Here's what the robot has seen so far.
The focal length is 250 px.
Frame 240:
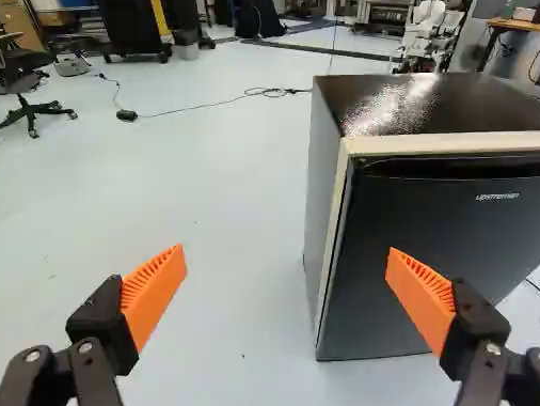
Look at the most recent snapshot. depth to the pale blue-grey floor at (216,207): 1.5 m
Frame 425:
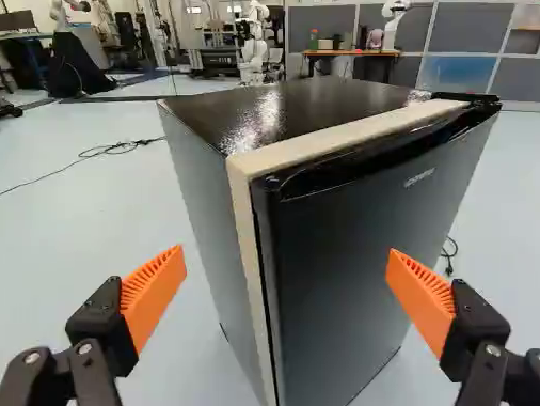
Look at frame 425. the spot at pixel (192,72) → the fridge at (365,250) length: 6.6 m
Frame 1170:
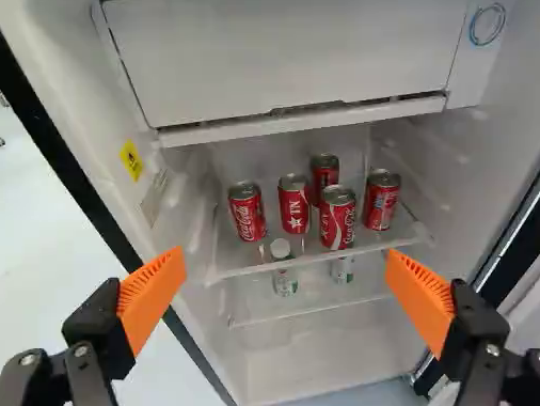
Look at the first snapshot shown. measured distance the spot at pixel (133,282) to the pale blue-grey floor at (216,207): 1.4 m
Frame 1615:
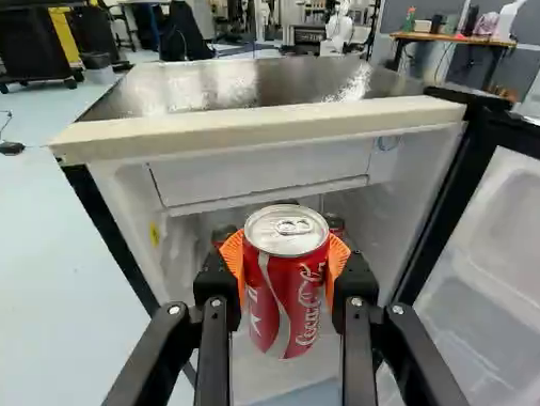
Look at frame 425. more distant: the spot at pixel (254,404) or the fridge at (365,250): the spot at pixel (254,404)
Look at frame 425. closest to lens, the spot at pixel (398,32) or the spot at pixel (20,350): the spot at pixel (20,350)
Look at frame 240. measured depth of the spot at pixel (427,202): 0.4 m
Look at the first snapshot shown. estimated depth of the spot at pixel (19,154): 2.0 m
